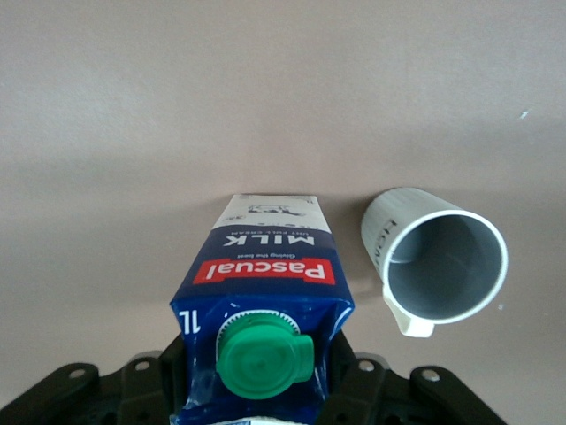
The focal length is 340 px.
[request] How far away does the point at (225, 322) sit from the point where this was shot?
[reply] Approximately 12.3 cm
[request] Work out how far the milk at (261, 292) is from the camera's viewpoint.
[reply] Approximately 12.4 cm
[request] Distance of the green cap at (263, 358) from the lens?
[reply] Approximately 11.7 cm
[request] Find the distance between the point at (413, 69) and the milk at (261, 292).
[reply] Approximately 24.8 cm
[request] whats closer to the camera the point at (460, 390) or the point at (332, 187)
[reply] The point at (460, 390)
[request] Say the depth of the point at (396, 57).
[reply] Approximately 28.2 cm
